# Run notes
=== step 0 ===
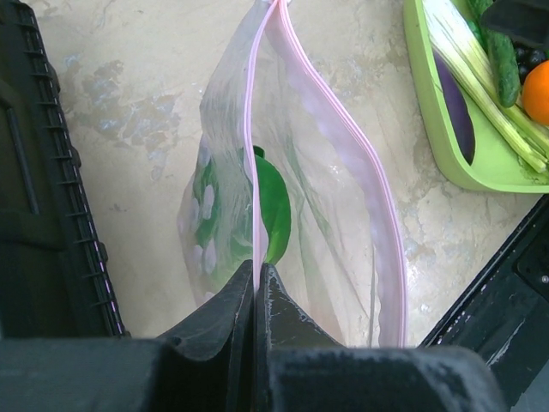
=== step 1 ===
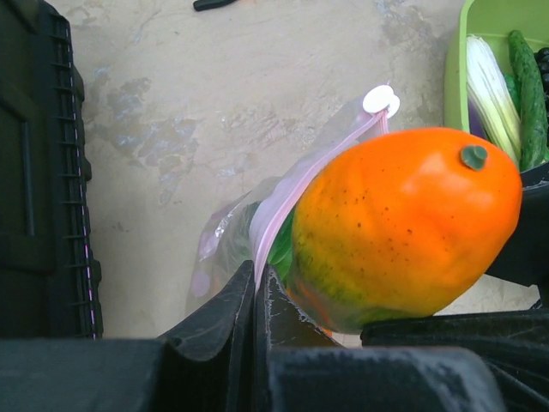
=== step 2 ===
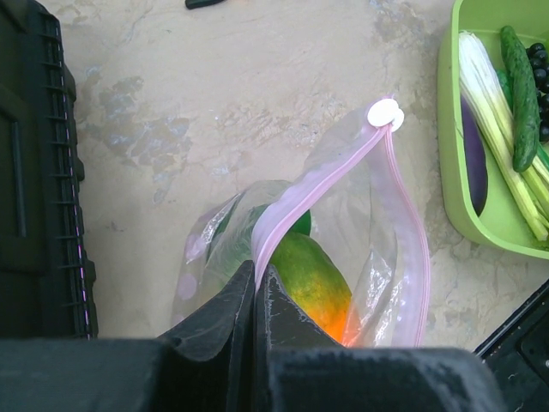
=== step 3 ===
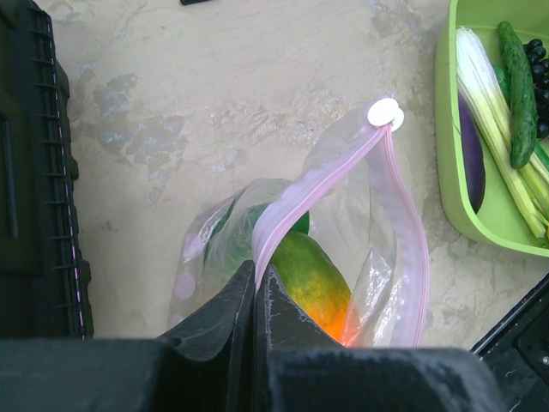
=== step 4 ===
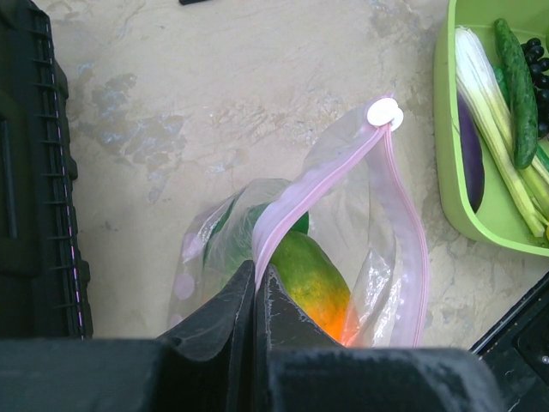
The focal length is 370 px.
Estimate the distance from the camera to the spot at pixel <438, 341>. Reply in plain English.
That's 0.435 m.
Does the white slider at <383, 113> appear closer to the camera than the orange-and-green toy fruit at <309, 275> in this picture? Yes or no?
yes
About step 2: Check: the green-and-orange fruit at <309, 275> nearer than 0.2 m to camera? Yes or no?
no
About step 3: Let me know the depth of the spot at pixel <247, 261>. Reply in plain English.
Close to 0.143 m.
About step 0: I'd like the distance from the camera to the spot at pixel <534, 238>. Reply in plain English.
That's 0.476 m.
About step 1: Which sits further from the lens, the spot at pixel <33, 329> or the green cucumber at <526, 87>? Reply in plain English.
Looks like the green cucumber at <526, 87>.
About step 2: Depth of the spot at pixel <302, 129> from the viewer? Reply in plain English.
Looks like 0.483 m.
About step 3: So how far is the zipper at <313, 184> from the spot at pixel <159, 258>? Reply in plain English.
The distance is about 0.310 m.
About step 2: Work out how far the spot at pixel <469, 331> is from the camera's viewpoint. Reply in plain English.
About 0.443 m from the camera.
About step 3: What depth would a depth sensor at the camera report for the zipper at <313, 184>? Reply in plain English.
It's roughly 0.155 m from the lens.
